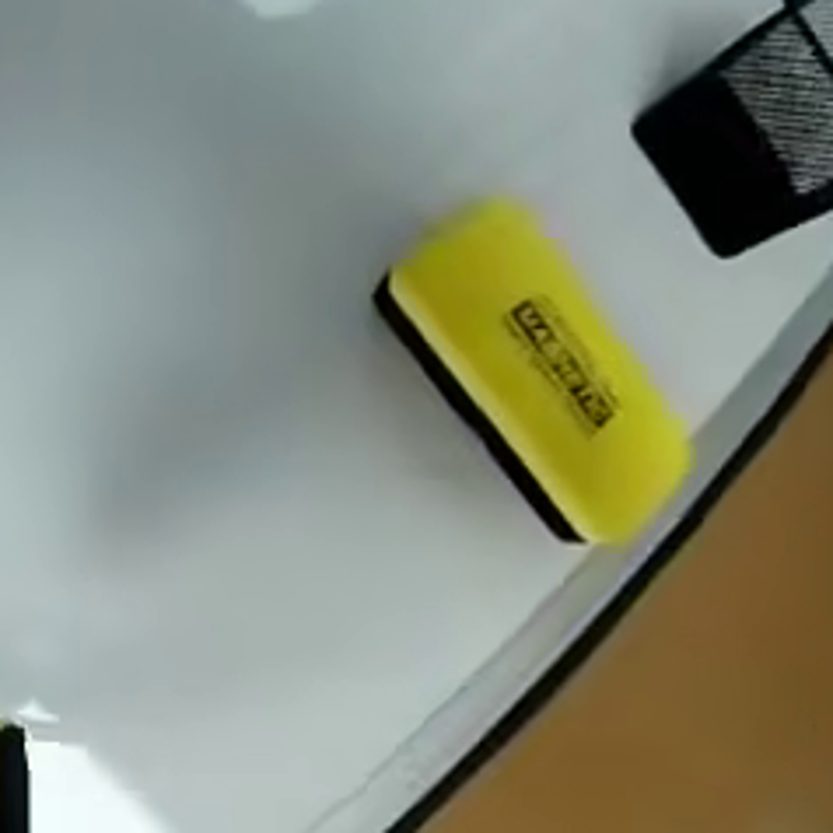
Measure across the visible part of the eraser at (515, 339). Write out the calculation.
Real size: about 11.2 cm
Endpoints: (428, 228), (654, 514)
Size in the image = sqrt((654 - 428)^2 + (514 - 228)^2) = 365 px
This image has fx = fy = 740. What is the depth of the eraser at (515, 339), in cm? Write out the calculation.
Distance from the camera = focal length * real size / size in the image = 740 * 11.2 / 365 = 22.7 cm
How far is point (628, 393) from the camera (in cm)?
22.8
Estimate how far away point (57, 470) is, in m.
0.19
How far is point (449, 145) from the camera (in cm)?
24.9
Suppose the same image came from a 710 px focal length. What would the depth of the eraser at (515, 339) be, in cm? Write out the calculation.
Distance from the camera = focal length * real size / size in the image = 710 * 11.2 / 365 = 21.8 cm
